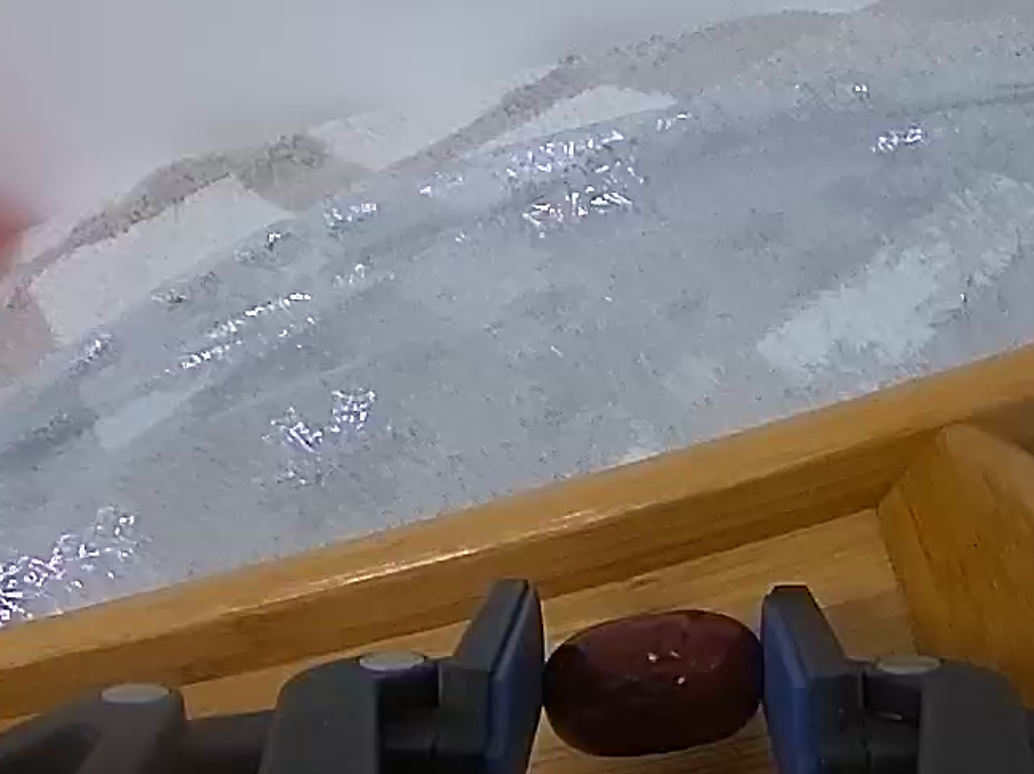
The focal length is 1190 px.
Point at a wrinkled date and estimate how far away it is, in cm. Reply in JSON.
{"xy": [652, 682], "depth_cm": 13.1}
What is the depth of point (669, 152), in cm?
35.3
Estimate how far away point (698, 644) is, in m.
0.134
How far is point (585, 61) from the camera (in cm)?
47.0
